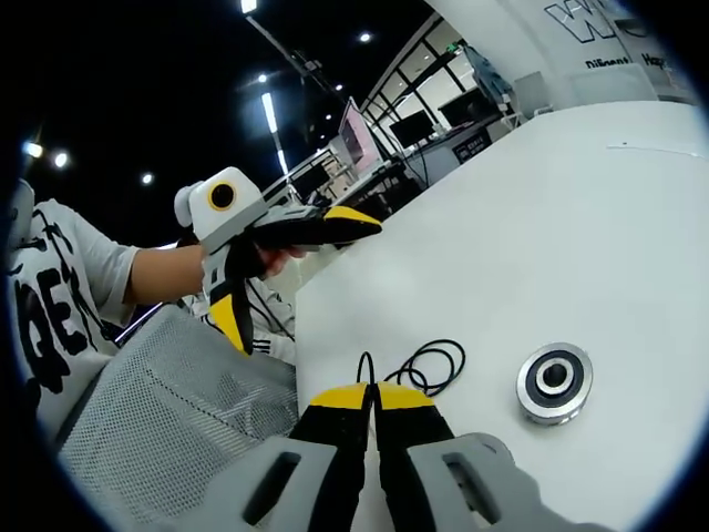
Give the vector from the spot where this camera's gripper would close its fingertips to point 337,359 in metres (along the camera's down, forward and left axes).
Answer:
(0.029, 0.110, 0.032)

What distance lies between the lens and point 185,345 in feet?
0.615

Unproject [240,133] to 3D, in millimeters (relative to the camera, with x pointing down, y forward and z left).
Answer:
(-2093, 2719, 1844)

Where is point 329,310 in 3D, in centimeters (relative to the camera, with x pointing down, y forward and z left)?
(5.7, 35.2, 5.2)

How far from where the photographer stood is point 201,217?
173mm

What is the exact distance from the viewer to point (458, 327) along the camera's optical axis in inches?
6.74

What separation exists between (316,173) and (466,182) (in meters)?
3.069

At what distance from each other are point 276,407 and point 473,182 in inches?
20.16

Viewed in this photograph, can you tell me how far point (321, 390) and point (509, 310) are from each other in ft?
0.592

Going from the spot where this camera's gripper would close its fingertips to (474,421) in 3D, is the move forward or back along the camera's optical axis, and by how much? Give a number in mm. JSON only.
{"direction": "back", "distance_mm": 24}

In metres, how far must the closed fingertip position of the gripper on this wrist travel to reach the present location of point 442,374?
0.054

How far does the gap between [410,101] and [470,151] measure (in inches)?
95.21

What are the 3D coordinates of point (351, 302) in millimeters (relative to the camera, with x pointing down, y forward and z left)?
(41, 330, 17)

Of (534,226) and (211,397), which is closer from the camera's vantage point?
(211,397)

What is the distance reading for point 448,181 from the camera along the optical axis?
1.785 ft

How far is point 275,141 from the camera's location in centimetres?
334.3

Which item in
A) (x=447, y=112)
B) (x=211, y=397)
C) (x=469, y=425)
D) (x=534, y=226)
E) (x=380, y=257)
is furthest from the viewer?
(x=447, y=112)

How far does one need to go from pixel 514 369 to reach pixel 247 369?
25.6 centimetres

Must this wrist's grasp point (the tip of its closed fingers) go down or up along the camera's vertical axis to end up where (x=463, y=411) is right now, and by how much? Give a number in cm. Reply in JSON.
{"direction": "down", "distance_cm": 1.9}

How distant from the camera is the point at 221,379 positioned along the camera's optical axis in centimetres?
18.7

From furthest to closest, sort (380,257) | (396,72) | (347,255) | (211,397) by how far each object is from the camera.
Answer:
(396,72) → (347,255) → (380,257) → (211,397)

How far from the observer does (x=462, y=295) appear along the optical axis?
19.8cm

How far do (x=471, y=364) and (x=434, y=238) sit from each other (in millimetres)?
225

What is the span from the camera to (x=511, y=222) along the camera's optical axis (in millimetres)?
233

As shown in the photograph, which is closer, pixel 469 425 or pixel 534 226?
pixel 469 425

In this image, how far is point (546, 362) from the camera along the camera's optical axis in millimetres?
83
